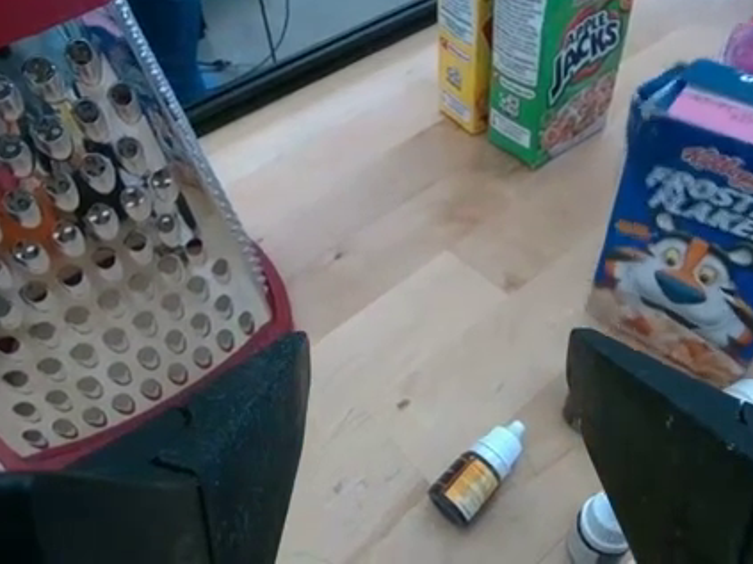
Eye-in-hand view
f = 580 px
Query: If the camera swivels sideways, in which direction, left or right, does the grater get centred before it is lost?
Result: left
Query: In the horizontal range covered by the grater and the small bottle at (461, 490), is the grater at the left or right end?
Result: left
